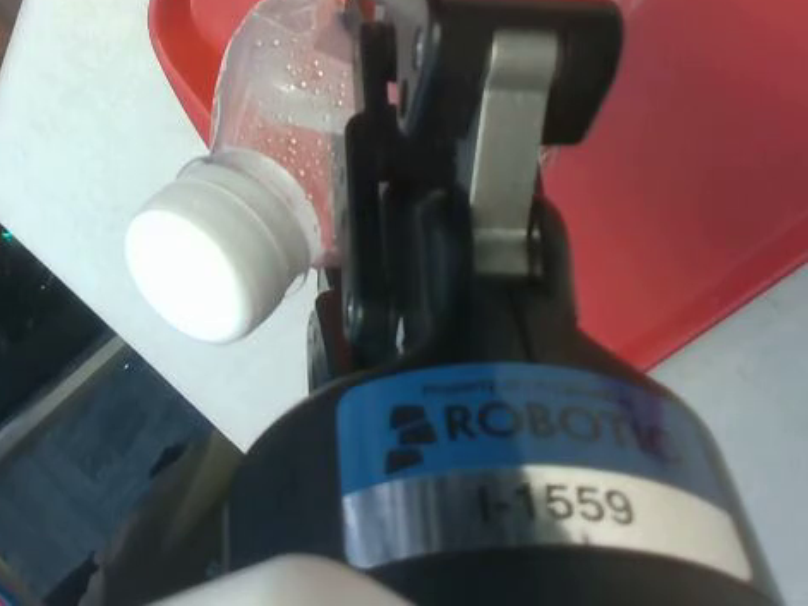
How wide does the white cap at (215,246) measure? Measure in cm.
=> 3.1cm
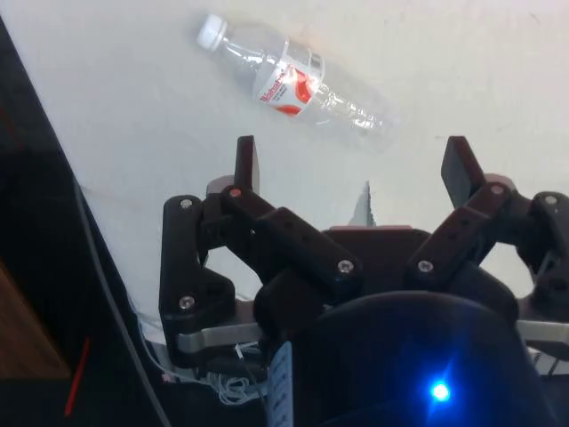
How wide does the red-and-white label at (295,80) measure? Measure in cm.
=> 4.5cm
